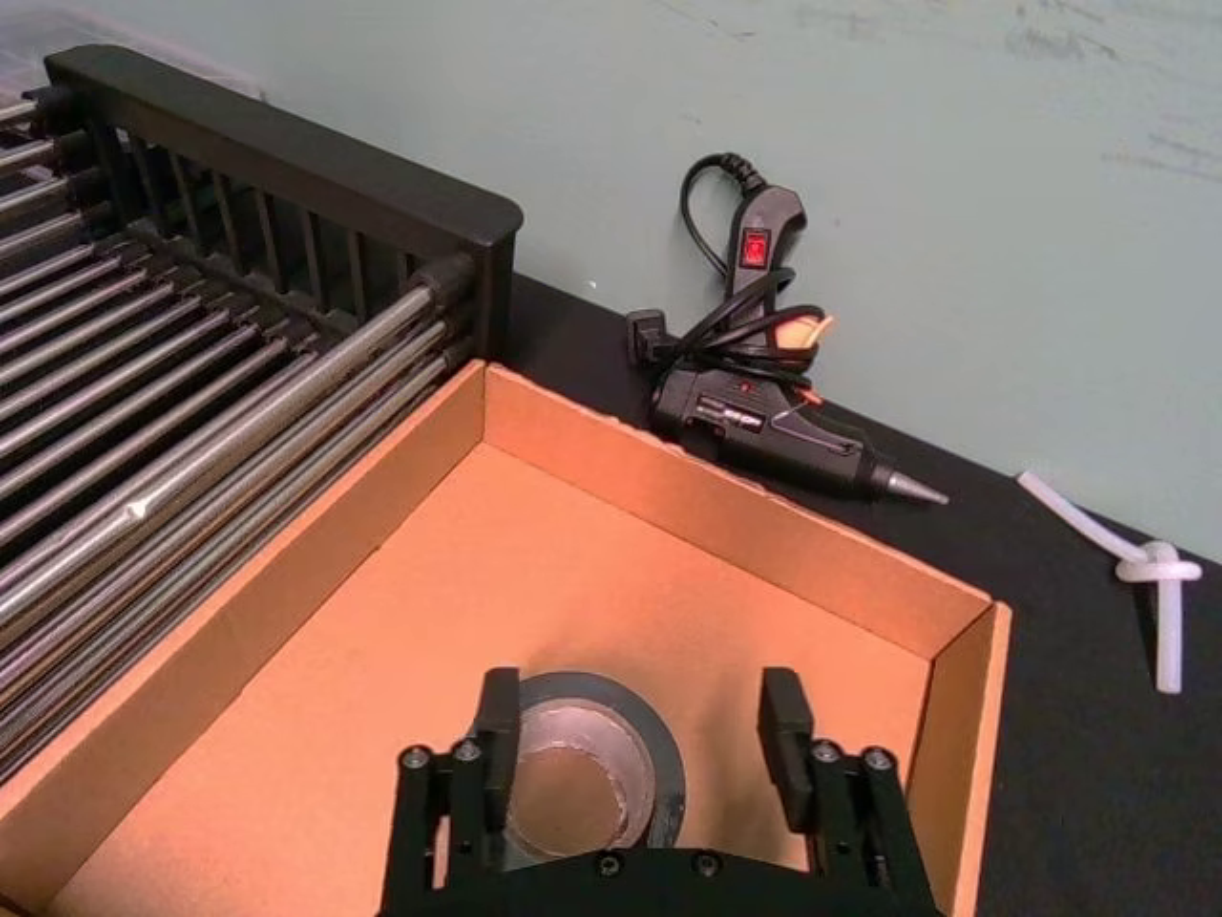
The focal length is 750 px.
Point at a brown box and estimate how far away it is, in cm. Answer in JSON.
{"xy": [516, 530], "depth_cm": 27.6}
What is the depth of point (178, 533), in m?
0.182
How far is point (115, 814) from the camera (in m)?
0.188
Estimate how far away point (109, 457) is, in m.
0.256
